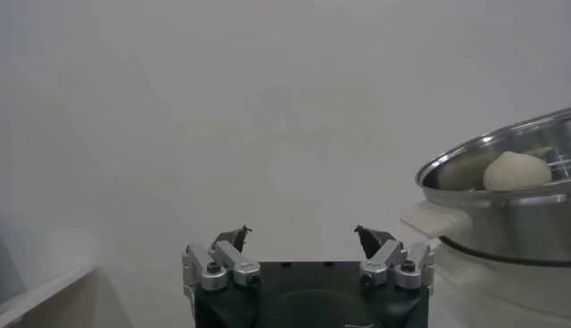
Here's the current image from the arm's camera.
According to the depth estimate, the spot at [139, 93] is 62cm from the camera.
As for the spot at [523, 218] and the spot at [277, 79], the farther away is the spot at [277, 79].
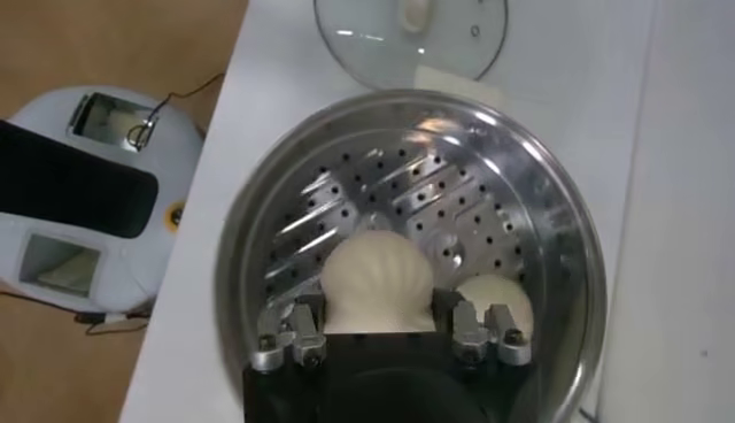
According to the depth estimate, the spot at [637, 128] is 55cm from the camera.
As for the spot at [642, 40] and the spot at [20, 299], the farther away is the spot at [20, 299].
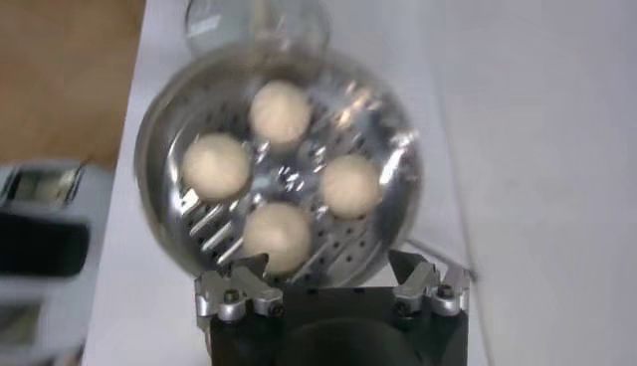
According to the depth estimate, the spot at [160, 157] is 36cm from the camera.
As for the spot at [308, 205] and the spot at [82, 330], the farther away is the spot at [82, 330].
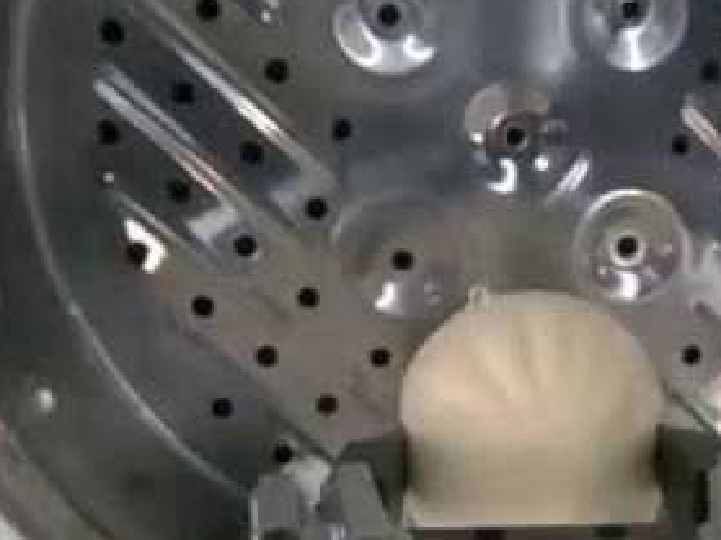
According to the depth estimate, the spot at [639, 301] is 27cm from the camera.
